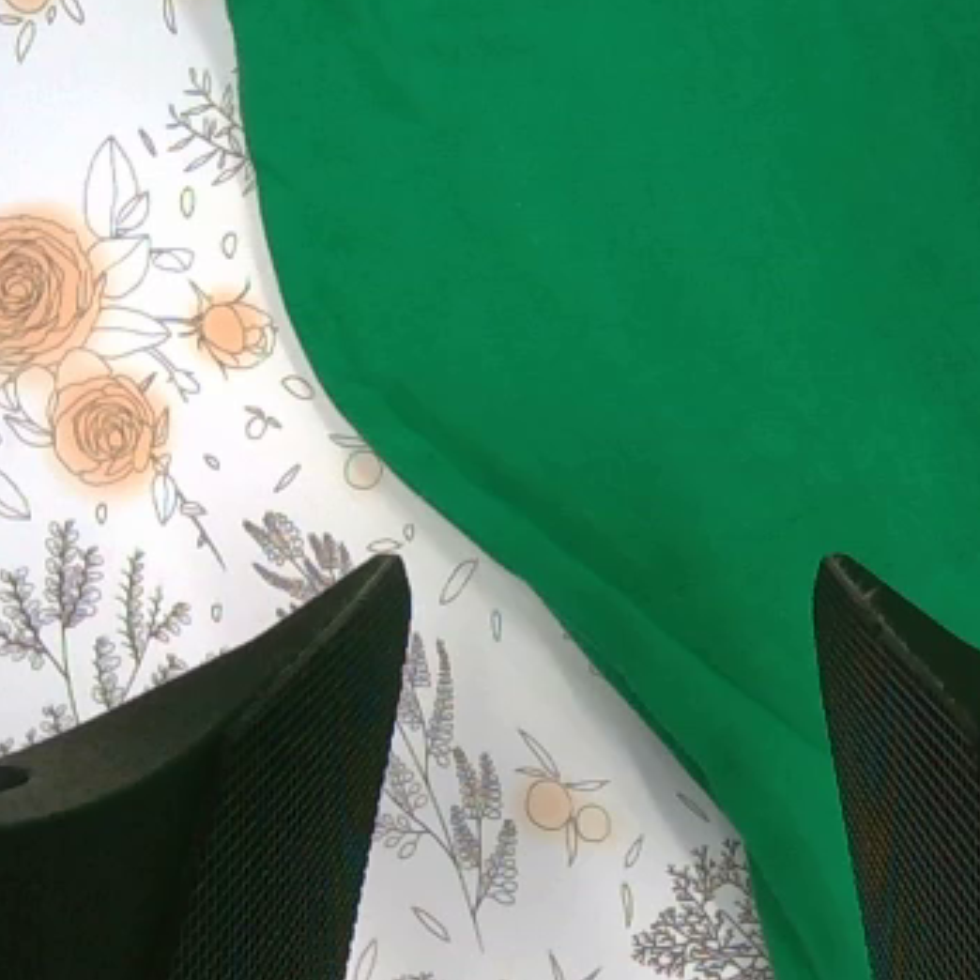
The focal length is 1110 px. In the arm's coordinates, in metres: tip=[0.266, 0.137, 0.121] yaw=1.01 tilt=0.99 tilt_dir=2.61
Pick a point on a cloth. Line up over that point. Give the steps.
Cloth: pixel (950, 167)
Where the gripper would land: (632, 577)
Offset right in the image ≈ 0.074 m
Offset up in the image ≈ 0.096 m
Image right, in the arm's axes = (cos(yaw), sin(yaw)) = (cos(1.01), sin(1.01)) = (0.532, 0.847)
Image up, in the arm's axes = (-sin(yaw), cos(yaw)) = (-0.847, 0.532)
Move = offset right · image right + offset up · image up = 0.074 · (0.532, 0.847) + 0.096 · (-0.847, 0.532) = (-0.042, 0.114) m
New position = tip + move = (0.266, 0.137) + (-0.042, 0.114) = (0.224, 0.251) m
Length of the move = √((-0.042)² + 0.114²) = 0.121 m
Already lined up (within 0.02 m)? 0.121 ≥ 0.02, so no
